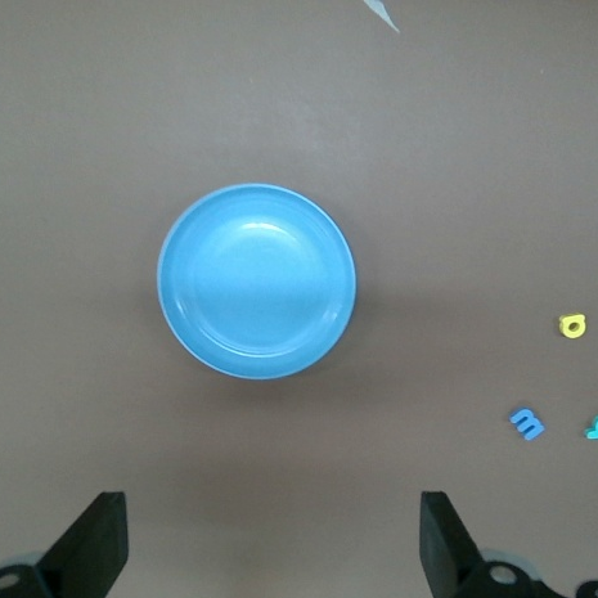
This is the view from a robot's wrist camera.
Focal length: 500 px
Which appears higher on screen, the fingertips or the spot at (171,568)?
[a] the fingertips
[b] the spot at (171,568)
a
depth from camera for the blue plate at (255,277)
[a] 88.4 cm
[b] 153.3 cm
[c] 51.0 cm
c
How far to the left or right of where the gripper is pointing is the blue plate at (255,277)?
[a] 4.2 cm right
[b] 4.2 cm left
b
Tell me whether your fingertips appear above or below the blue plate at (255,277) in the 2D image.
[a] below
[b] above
a
